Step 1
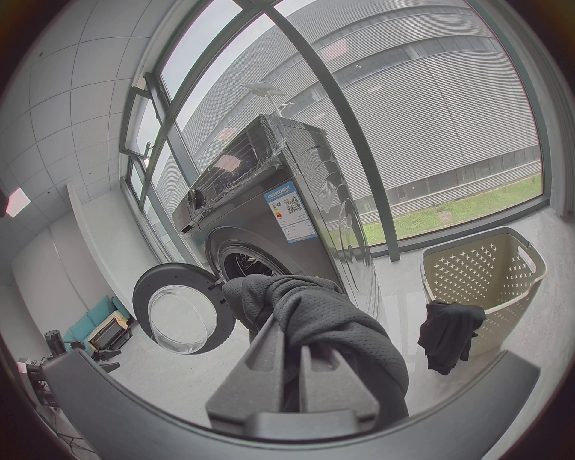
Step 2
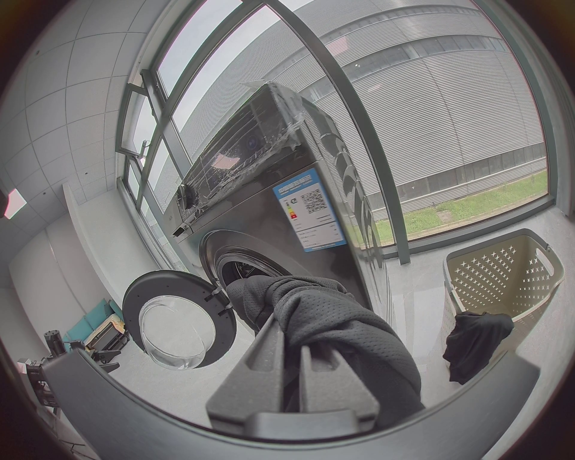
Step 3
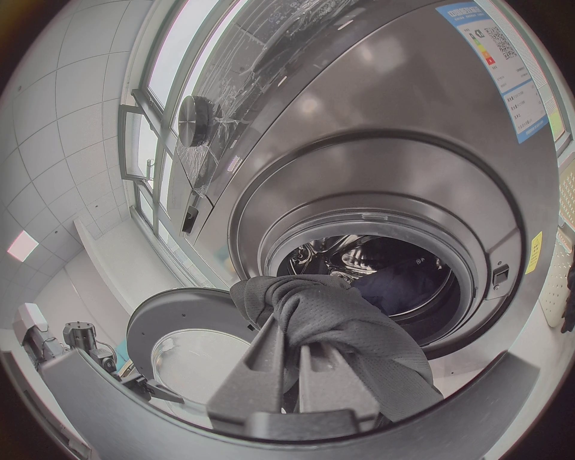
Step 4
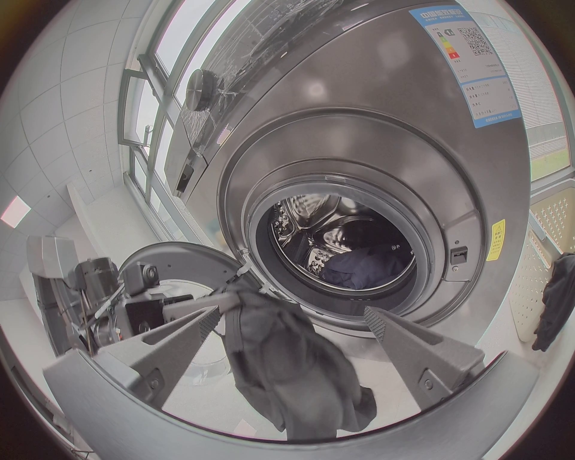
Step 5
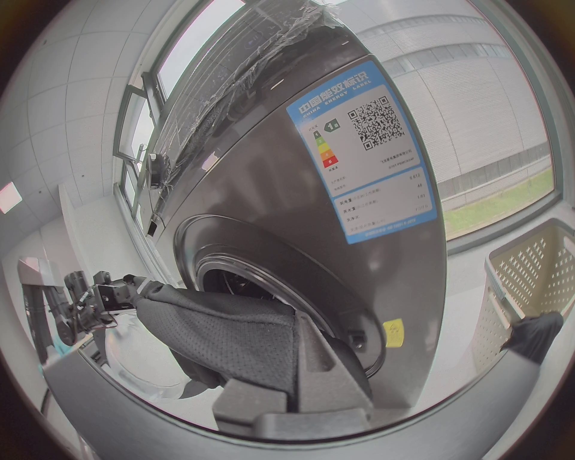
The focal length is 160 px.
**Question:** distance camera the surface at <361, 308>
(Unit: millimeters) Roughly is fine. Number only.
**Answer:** 134

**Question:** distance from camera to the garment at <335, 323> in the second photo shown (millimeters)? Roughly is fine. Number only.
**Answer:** 64

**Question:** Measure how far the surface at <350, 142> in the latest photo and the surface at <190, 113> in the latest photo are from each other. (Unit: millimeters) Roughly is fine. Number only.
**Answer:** 158

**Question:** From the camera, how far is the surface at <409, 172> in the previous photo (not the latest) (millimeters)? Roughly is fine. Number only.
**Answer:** 115

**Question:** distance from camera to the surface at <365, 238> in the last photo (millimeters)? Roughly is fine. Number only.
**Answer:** 105

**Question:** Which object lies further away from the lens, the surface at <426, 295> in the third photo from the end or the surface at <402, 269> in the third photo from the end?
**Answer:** surface at <402, 269> in the third photo from the end

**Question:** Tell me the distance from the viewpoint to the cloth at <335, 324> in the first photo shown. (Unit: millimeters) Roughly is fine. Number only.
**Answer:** 65

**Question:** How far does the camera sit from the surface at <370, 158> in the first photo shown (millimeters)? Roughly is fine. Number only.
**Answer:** 680

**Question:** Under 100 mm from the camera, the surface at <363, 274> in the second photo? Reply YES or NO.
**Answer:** NO.

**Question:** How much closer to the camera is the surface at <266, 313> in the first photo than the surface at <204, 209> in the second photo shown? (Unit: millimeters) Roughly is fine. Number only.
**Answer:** 208

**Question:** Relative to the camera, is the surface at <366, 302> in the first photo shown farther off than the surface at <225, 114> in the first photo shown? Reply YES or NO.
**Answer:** NO.

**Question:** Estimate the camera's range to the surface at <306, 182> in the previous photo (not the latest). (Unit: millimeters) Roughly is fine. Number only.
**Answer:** 173

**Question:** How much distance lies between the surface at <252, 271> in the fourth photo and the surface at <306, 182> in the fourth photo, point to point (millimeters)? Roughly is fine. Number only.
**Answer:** 274

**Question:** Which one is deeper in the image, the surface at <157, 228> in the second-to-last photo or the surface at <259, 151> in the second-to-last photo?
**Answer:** surface at <157, 228> in the second-to-last photo

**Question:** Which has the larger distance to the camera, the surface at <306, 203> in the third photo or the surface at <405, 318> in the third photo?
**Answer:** surface at <405, 318> in the third photo

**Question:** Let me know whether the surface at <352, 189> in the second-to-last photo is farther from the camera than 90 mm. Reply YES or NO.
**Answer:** YES.

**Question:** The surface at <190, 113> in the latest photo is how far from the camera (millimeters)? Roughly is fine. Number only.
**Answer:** 119

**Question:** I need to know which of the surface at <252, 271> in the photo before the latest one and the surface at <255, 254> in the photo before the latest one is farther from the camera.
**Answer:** surface at <252, 271> in the photo before the latest one

